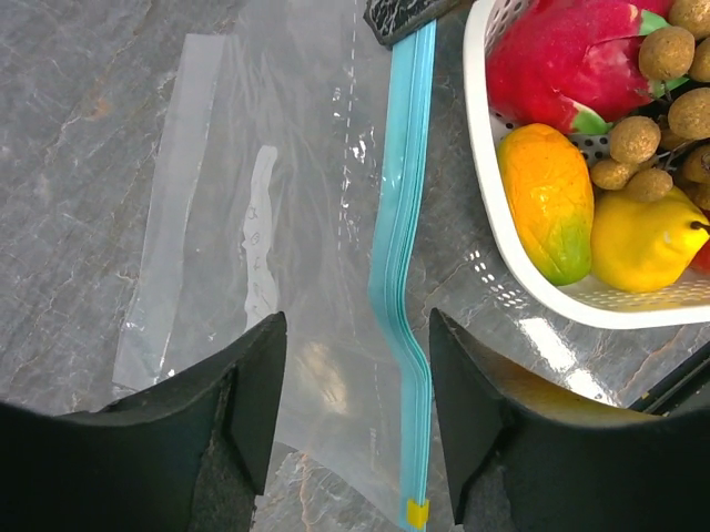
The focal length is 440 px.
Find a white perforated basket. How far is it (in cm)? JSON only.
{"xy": [645, 309], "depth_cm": 24.9}
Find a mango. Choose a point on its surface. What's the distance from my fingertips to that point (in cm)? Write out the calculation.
Where the fingertips would meet: pixel (356, 322), depth: about 14.9 cm
Mango: pixel (544, 166), depth: about 27.1 cm
Forward = object depth - fingertip depth = 27.1 - 14.9 = 12.2 cm
Right of the fingertips: about 11.6 cm
Down from the fingertips: about -8.2 cm
Total distance = sqrt(forward^2 + right^2 + down^2) = sqrt(12.2^2 + 11.6^2 + (-8.2)^2) = 18.7 cm
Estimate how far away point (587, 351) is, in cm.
32.7
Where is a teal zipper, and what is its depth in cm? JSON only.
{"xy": [413, 54], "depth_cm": 14.5}
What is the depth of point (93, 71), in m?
0.350
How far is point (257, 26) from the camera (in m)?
0.352
